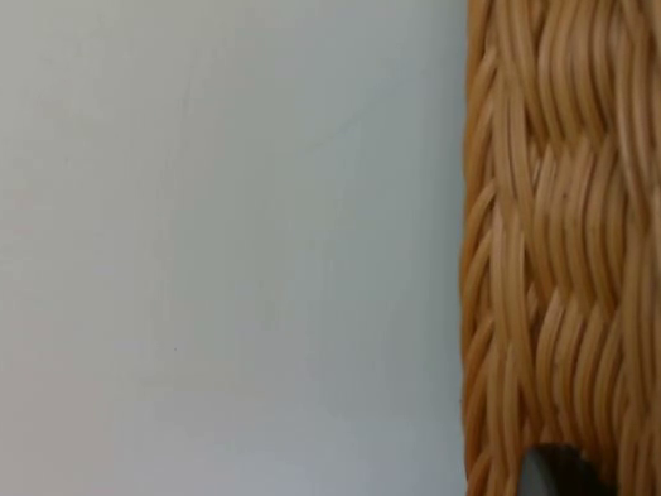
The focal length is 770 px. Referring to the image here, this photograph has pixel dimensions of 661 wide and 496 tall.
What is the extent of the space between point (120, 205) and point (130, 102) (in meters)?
0.031

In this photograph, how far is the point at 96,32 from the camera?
0.230 meters

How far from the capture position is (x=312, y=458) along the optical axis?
0.270 meters

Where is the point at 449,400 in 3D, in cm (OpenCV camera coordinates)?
(4.7, 6.0, 30.4)

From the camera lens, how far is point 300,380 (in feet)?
0.876

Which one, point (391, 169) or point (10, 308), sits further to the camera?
point (391, 169)

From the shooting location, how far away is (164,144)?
241 millimetres

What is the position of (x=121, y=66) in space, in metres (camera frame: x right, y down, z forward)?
(-0.062, -0.054, 0.234)

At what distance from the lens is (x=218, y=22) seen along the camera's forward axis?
9.89 inches

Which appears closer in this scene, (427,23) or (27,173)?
(27,173)

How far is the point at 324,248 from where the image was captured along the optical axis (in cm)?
27.3

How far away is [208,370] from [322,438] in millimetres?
52

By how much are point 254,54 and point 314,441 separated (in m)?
0.134

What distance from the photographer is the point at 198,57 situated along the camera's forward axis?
0.247 meters

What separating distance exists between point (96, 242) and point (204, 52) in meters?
0.070

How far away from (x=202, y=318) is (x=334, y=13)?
117 mm

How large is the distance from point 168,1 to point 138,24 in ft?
0.042

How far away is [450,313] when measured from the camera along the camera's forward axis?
0.996 ft

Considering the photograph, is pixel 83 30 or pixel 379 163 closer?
pixel 83 30

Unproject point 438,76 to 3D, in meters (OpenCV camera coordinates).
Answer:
(0.041, -0.066, 0.301)

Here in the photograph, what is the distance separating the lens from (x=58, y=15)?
0.224m
